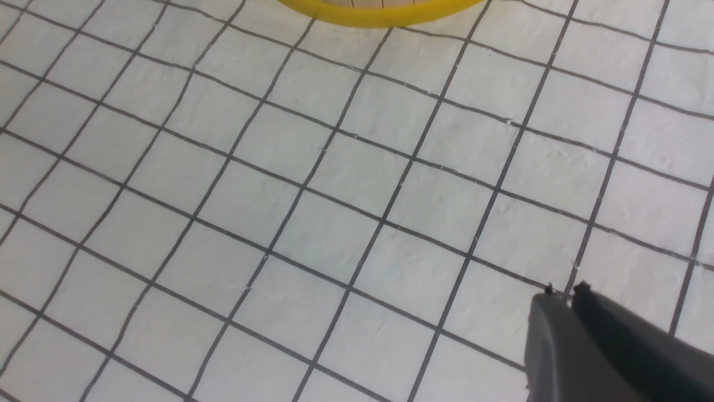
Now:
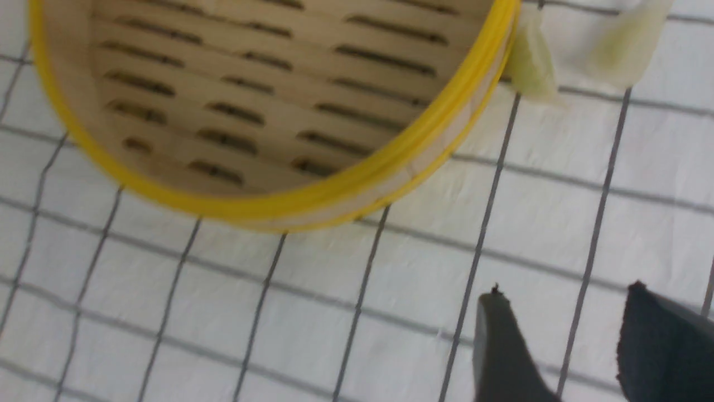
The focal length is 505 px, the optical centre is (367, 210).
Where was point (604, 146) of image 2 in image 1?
[654, 12]
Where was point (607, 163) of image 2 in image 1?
[655, 26]
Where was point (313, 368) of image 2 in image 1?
[395, 136]
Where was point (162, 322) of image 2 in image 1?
[267, 89]
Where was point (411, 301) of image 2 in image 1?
[488, 97]
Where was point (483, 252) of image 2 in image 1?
[552, 68]
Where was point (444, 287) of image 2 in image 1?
[517, 90]
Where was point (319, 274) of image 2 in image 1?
[412, 71]
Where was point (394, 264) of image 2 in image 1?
[477, 70]
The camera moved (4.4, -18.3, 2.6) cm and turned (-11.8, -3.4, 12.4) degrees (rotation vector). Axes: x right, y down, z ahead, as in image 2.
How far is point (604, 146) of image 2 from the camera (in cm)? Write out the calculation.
Same point in image 1: (654, 12)
Lens distortion: small
Without the rotation = (654, 12) rotated by (11.8, 3.4, -12.4) degrees = (665, -205)
Disparity in y = -205 - 146 = -351 px
Pixels from centre = -205 - 210 = -415 px
Depth = (focal length × move down - pixels from centre × move ahead) / disparity = (505 × (-18.3) - (-415) × 2.6) / (-351) = (-9241.5 - (-1079)) / (-351) = -8162.5 / (-351) = 23.3 cm
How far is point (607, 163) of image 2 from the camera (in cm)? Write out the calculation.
Same point in image 1: (655, 26)
Lens distortion: small
Without the rotation = (655, 26) rotated by (11.8, 3.4, -12.4) degrees = (668, -187)
Disparity in y = -187 - 163 = -350 px
Pixels from centre = -187 - 210 = -397 px
Depth = (focal length × move down - pixels from centre × move ahead) / disparity = (505 × (-18.3) - (-397) × 2.6) / (-350) = (-9241.5 - (-1032.2)) / (-350) = -8209.3 / (-350) = 23.5 cm
